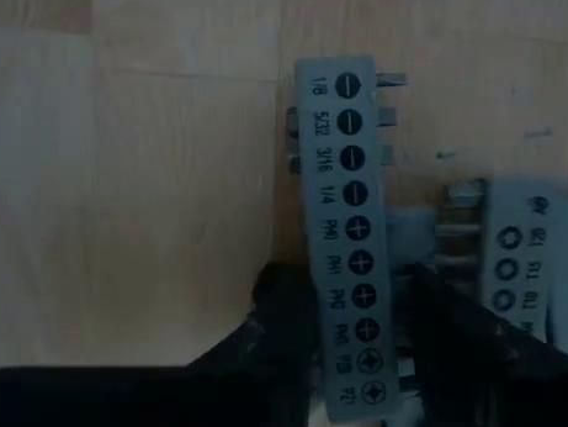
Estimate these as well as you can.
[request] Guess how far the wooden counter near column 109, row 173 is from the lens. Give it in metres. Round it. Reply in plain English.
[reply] That's 0.09 meters.
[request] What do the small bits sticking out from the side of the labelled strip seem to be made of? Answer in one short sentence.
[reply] They seem to be made of metal.
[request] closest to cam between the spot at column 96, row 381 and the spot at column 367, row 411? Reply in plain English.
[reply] The spot at column 96, row 381, it seems.
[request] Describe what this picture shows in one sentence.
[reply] Dark gripper fingers are around a grey holder strip marked with screwdriver bit sizes, with another similar holder nearby on a light wood-look surface.
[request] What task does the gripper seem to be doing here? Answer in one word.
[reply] Grasping
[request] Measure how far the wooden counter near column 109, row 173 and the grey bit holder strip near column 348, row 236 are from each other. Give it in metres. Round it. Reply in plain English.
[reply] About 0.05 meters, straight-line.
